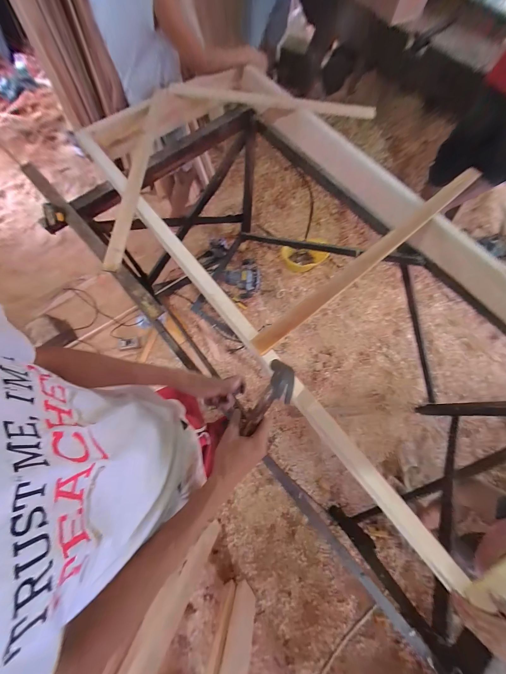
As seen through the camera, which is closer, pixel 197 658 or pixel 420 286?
pixel 197 658

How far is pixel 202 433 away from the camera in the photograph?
593mm

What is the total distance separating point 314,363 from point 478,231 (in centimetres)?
164.6

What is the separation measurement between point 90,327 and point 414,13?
2.678 metres

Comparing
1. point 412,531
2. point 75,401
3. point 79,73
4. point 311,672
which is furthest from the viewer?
point 79,73

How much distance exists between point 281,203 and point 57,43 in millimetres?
1685

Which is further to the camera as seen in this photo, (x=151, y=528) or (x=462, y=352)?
(x=462, y=352)

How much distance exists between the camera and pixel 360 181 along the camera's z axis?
1114 mm

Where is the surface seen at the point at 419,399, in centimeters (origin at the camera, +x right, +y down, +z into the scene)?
(102.9, 38.2, 143.5)

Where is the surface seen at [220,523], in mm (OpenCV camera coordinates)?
(-173, 996, 1246)

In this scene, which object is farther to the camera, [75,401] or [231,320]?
[231,320]

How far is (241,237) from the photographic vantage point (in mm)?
1663

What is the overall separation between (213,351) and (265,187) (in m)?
1.382

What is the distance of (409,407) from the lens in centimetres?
143.0

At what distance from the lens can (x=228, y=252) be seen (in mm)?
1606

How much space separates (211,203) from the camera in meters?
1.846

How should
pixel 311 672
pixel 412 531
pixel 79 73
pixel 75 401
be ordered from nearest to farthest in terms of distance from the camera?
pixel 75 401 < pixel 412 531 < pixel 311 672 < pixel 79 73

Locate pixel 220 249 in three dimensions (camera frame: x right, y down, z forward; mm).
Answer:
(-234, -634, 1679)

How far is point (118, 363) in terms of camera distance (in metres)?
0.457

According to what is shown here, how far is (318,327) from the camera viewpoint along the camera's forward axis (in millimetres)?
1626

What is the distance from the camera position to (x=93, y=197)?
88.6 cm

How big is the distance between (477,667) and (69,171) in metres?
3.200

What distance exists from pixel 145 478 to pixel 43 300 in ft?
6.218
